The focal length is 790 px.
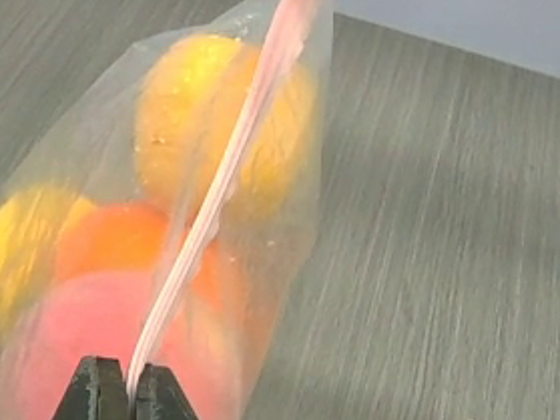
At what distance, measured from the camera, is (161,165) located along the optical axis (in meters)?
0.247

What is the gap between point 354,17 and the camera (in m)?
0.718

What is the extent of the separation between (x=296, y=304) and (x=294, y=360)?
41 millimetres

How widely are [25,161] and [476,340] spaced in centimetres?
32.1

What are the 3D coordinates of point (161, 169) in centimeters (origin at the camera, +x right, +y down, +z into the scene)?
(-3.7, -1.2, 24.6)

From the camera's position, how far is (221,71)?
255 millimetres

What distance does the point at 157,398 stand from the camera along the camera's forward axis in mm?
117

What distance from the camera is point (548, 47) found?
2.468 feet

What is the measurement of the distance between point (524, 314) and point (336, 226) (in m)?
0.132

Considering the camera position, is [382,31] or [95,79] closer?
[95,79]

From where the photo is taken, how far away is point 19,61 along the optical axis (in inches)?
23.82

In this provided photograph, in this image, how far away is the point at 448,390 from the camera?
0.481 meters

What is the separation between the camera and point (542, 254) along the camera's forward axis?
22.49 inches

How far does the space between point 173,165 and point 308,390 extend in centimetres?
25.2

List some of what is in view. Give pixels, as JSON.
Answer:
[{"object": "pink zipper", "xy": [225, 159]}]

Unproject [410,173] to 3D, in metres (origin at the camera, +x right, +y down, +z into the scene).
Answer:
(0.092, -0.025, 0.601)
